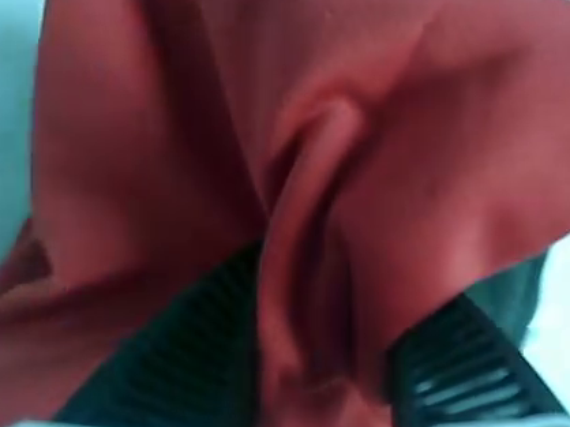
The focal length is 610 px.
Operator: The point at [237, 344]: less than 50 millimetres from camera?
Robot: No.
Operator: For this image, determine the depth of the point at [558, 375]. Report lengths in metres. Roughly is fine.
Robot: Around 0.26 metres.
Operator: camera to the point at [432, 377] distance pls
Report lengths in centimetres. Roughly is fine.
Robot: Around 9 centimetres.
